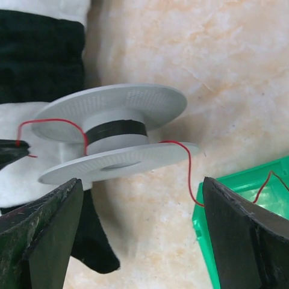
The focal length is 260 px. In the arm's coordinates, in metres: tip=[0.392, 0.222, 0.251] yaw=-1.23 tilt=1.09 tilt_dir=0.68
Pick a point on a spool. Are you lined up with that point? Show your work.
Spool: at (117, 102)
Going straight down, the gripper lands at: (241, 180)
Offset right in the picture ≈ -0.095 m
Offset up in the picture ≈ 0.085 m
Picture right, in the arm's axes = (cos(yaw), sin(yaw)) = (cos(-1.23), sin(-1.23)) = (0.334, -0.942)
Picture up, in the arm's axes = (-sin(yaw), cos(yaw)) = (0.942, 0.334)
Move = offset right × picture right + offset up × picture up = -0.095 × (0.334, -0.942) + 0.085 × (0.942, 0.334) = (0.048, 0.118) m
Target = tip + move = (0.392, 0.222) + (0.048, 0.118) = (0.440, 0.340) m
Distance to move = √(0.048² + 0.118²) = 0.127 m
Lined up (within 0.02 m)? 0.127 ≥ 0.02, so no
